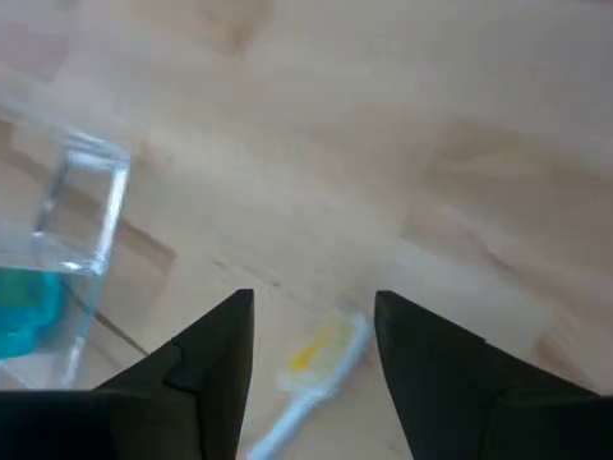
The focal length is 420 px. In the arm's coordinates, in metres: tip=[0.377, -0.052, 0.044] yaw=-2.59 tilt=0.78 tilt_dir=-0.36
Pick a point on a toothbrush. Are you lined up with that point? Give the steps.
Toothbrush: at (314, 364)
Where the gripper would land, going straight down: (361, 312)
Offset right in the picture ≈ -0.018 m
Offset up in the picture ≈ -0.017 m
Picture right, in the arm's axes = (cos(yaw), sin(yaw)) = (cos(-2.59), sin(-2.59)) = (-0.852, -0.524)
Picture up, in the arm's axes = (-sin(yaw), cos(yaw)) = (0.524, -0.852)
Move = offset right × picture right + offset up × picture up = -0.018 × (-0.852, -0.524) + (-0.017) × (0.524, -0.852) = (0.006, 0.024) m
Target = tip + move = (0.377, -0.052) + (0.006, 0.024) = (0.383, -0.028) m
Length of the move = √(0.006² + 0.024²) = 0.025 m
Lined up (within 0.02 m)? 0.025 ≥ 0.02, so no
